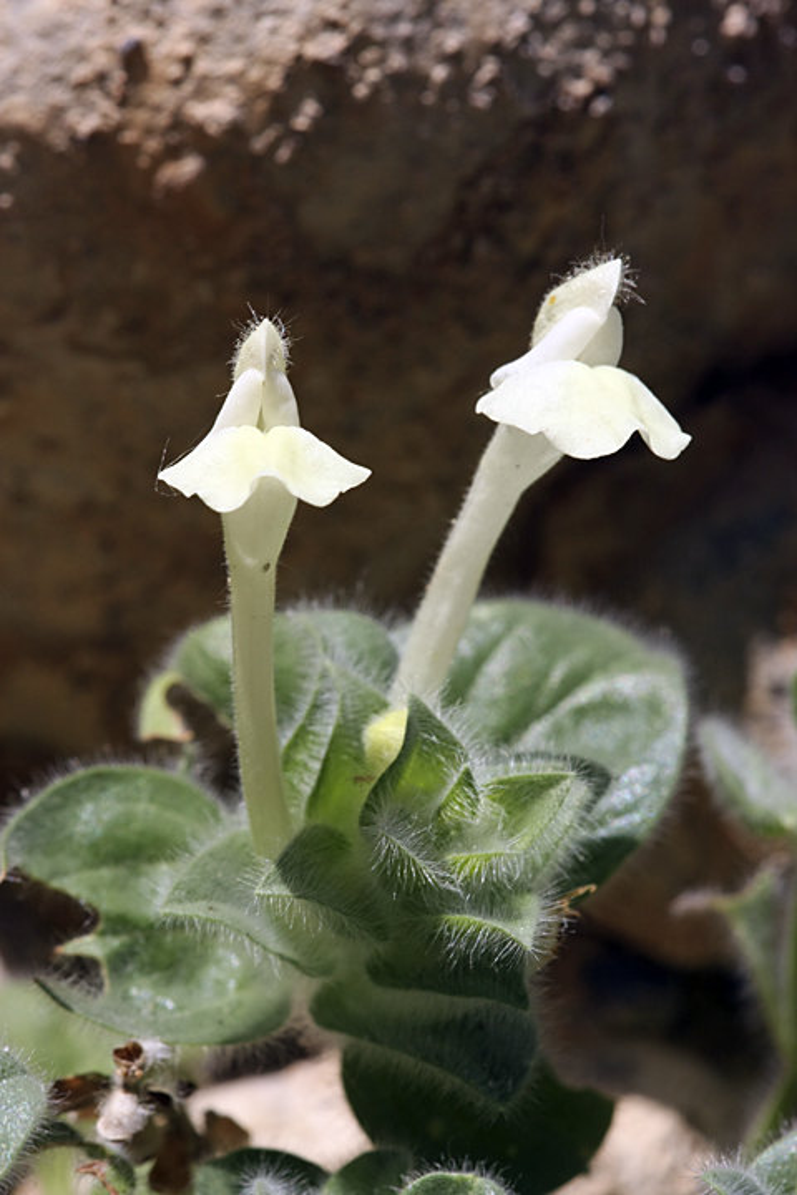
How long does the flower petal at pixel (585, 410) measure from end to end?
~15 millimeters
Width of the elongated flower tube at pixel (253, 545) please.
~14 millimeters
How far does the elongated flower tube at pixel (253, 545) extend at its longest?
~38 millimeters
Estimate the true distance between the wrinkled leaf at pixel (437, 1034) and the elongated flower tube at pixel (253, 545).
~42 millimeters
